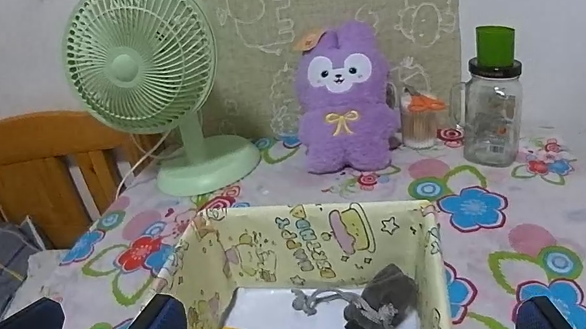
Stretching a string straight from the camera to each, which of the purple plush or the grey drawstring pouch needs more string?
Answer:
The purple plush
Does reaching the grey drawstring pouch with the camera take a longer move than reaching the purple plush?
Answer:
No
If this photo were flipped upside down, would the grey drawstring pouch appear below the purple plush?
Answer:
No
